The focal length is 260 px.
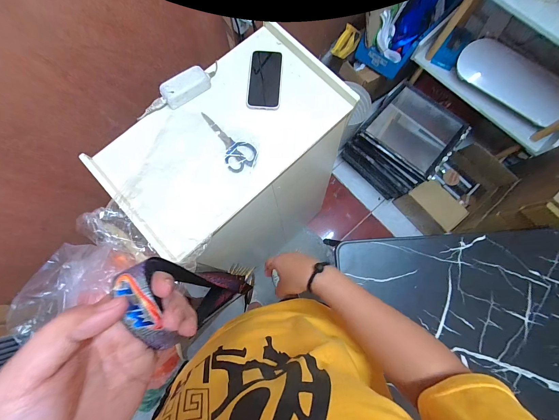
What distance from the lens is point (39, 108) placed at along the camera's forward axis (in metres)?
0.57

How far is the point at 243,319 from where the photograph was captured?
1.416 ft

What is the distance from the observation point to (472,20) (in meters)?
1.06

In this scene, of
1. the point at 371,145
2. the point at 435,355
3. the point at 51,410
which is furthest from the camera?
the point at 371,145

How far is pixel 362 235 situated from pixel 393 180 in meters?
0.28

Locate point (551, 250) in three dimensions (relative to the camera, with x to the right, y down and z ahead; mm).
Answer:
(634, 93, 611)

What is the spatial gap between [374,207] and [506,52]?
92.4cm

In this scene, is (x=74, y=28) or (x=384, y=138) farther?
(x=384, y=138)

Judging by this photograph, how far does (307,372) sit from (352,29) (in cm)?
125.3

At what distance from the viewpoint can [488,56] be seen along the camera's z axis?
130.0cm

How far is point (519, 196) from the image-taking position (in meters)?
0.98

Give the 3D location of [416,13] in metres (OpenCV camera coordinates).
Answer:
(0.574, -0.824, 1.102)

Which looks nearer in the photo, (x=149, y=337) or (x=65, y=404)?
(x=65, y=404)

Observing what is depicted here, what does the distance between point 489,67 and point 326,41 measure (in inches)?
33.15

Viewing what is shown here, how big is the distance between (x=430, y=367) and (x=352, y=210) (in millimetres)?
1080

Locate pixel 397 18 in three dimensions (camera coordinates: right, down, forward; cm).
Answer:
(49.4, -79.8, 109.3)

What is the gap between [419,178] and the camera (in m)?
1.09

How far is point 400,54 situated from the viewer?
114.2 cm

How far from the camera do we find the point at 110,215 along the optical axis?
1.383 ft

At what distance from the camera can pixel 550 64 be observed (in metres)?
1.06

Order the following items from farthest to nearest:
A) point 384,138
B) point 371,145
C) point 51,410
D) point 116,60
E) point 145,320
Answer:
point 384,138 > point 371,145 > point 116,60 > point 145,320 > point 51,410

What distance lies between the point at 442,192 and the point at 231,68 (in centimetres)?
101.4

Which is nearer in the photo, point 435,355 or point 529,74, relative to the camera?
point 435,355
